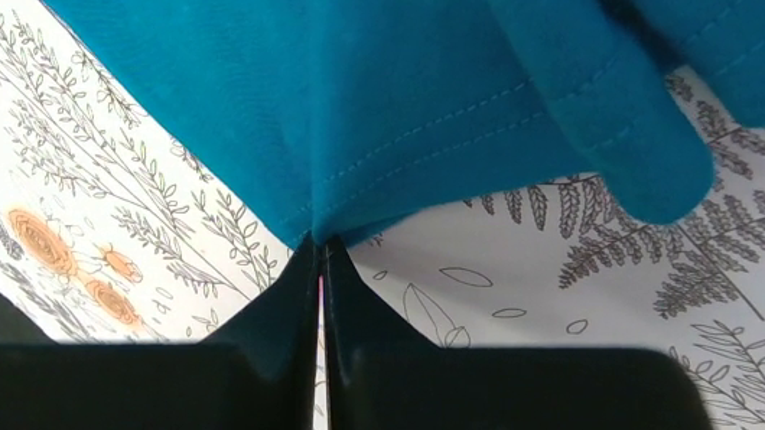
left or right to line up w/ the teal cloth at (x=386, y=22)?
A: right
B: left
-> A
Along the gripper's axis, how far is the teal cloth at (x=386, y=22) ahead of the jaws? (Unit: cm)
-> 0.7 cm.
